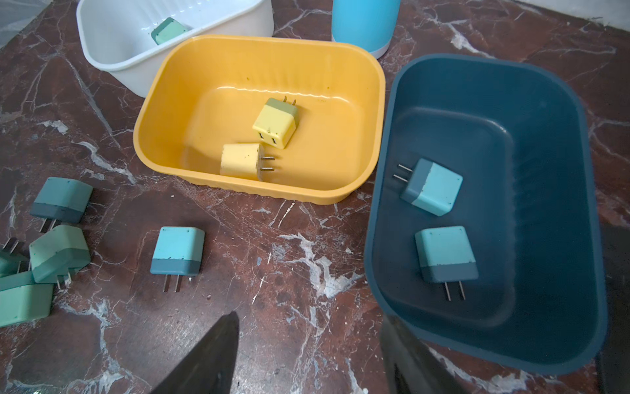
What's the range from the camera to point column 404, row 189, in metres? 0.234 metres from the camera.
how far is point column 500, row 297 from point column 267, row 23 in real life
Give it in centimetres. Around 40.3 centimetres.
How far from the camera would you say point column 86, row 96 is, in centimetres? It's 33.0 centimetres away.
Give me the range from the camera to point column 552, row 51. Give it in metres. Around 0.291 metres.
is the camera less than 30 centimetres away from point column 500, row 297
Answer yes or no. Yes
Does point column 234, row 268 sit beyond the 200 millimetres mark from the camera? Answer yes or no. Yes
